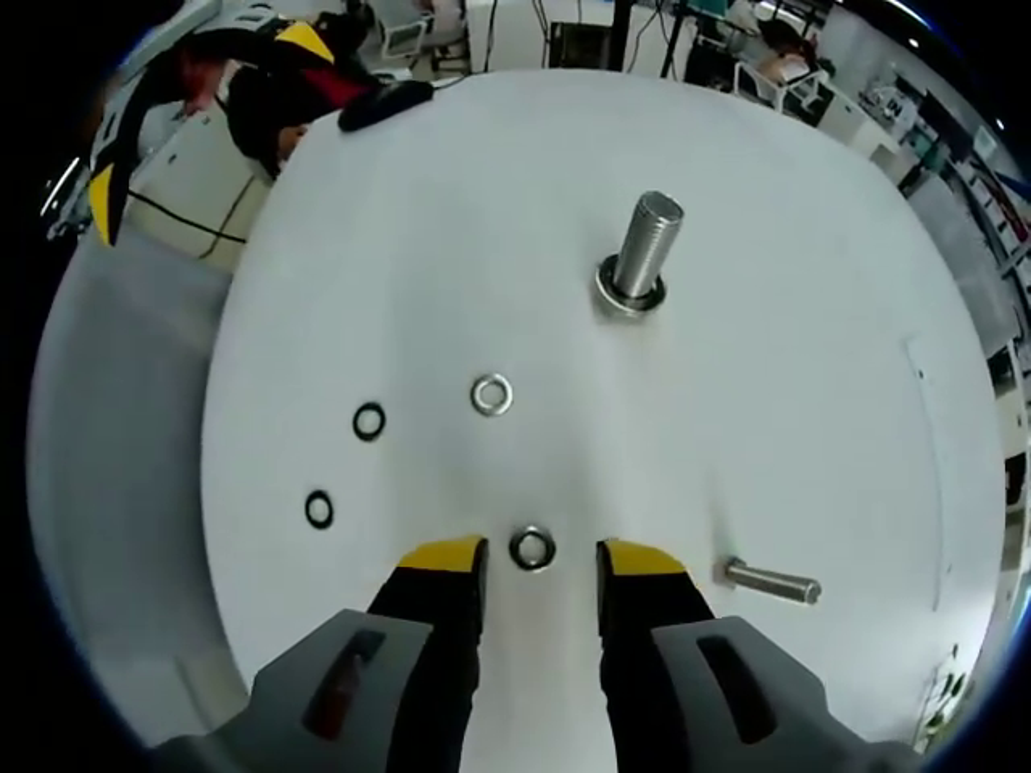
(1) Any idea how wide the silver washer at pixel (492, 409) is?
Solution: approx. 18 mm
